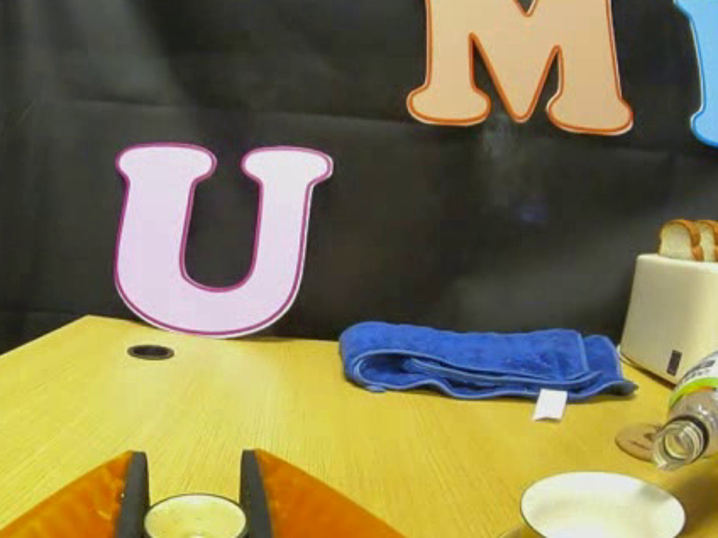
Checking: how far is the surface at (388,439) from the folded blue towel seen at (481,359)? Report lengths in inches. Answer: 7.9
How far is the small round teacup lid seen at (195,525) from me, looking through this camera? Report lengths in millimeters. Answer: 114
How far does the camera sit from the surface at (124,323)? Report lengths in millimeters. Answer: 674
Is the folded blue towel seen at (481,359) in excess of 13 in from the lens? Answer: yes
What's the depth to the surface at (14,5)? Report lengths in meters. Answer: 0.589
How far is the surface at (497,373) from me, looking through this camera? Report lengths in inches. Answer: 21.7
